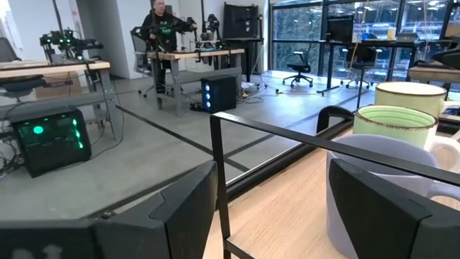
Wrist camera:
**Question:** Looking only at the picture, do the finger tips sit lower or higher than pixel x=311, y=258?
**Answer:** higher

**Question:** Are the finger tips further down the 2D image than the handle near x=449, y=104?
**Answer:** yes

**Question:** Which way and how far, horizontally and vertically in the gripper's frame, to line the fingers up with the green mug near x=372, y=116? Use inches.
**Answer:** right: 5.2 and down: 1.2

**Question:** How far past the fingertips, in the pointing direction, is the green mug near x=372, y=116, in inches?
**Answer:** 7.1

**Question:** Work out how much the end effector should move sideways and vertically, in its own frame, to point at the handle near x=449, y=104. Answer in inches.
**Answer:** right: 10.2 and down: 1.1

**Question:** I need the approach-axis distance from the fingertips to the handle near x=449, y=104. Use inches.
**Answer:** 9.0

